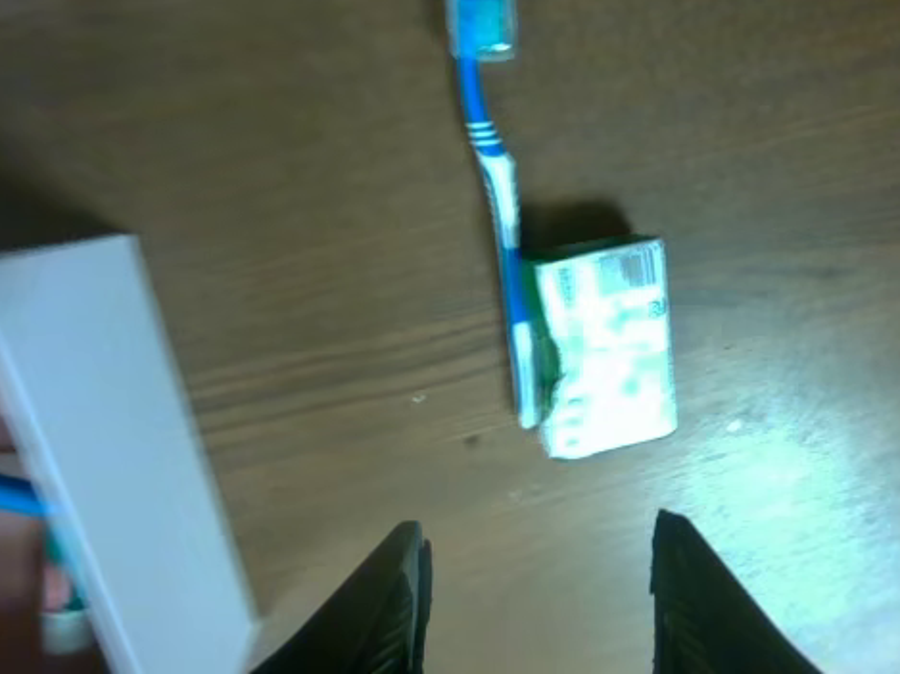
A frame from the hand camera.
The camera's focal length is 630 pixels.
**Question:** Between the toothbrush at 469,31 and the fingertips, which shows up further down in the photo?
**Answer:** The fingertips

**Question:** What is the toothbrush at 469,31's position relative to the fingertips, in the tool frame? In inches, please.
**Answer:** Left: 0.7 in, then up: 3.0 in, then forward: 7.3 in

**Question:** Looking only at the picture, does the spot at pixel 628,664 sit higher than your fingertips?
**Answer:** No

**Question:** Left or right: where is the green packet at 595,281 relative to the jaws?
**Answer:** Right

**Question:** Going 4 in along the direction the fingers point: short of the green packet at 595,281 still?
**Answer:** Yes

